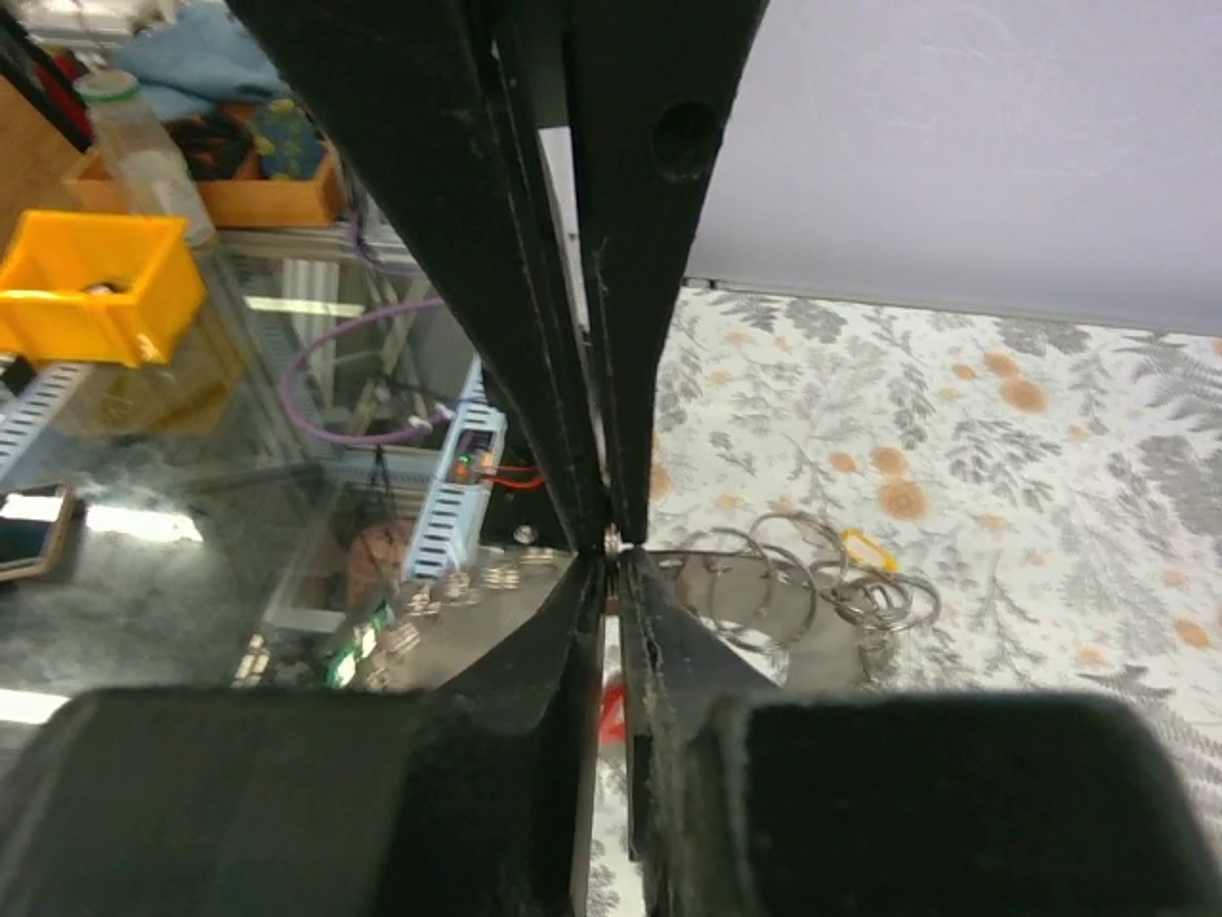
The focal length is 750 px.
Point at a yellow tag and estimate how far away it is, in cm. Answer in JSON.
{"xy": [863, 549], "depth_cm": 55.1}
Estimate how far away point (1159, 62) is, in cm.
60.9
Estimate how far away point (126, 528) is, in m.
0.549
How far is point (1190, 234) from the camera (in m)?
0.717
